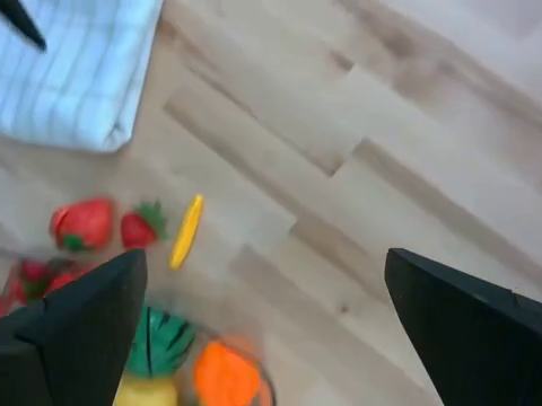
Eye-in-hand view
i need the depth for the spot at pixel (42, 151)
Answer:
32.7 centimetres
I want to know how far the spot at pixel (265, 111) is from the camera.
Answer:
31.7 centimetres
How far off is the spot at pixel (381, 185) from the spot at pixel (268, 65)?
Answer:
14.0 centimetres
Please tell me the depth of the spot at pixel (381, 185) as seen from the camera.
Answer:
30.7 centimetres
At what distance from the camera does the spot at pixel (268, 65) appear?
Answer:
31.9 centimetres
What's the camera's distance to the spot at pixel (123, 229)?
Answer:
29.3 centimetres
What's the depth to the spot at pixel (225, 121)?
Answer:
31.9 centimetres
